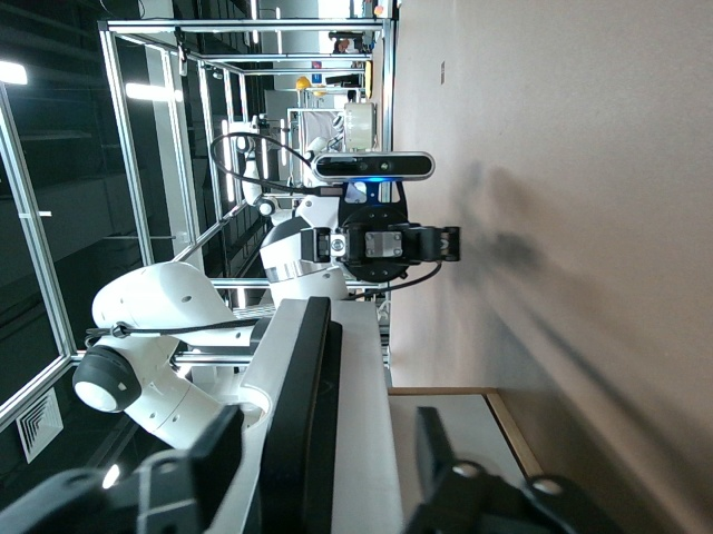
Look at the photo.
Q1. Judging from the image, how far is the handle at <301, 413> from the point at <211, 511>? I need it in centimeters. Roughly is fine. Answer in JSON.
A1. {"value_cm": 5}

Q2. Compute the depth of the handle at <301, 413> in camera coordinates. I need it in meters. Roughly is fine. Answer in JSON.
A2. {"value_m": 0.17}

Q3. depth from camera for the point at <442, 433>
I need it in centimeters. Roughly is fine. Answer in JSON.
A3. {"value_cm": 14}

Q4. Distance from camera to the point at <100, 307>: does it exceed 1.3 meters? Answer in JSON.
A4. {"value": false}

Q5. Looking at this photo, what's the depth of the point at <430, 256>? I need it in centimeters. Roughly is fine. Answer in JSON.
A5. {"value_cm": 33}

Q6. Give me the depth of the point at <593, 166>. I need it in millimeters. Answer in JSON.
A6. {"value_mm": 231}

